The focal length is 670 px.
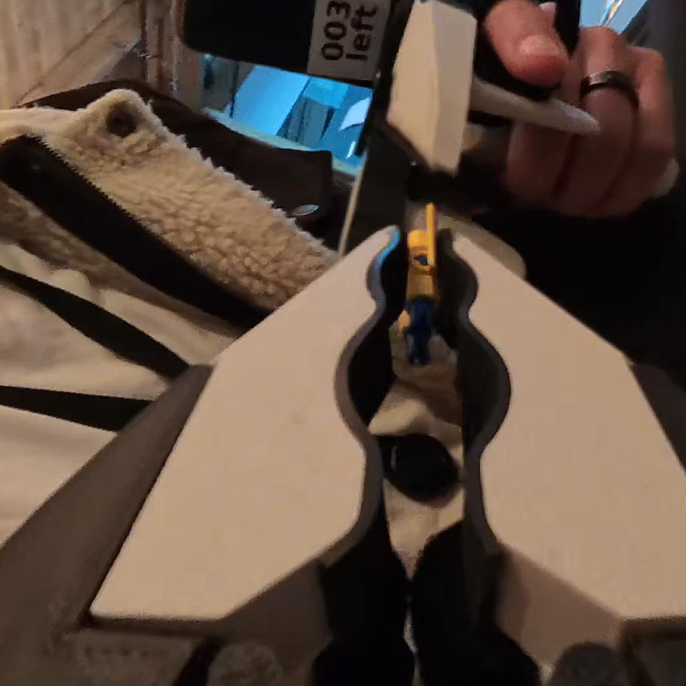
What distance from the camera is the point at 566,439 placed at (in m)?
0.081

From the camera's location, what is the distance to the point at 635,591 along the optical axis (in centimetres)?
6.4

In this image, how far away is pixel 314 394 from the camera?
3.61 inches

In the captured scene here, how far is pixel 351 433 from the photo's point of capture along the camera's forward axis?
8.5 centimetres

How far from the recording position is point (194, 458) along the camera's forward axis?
0.085 metres

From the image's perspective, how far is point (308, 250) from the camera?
0.323 meters

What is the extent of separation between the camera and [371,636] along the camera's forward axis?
9.62 inches

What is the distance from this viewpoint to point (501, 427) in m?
0.083
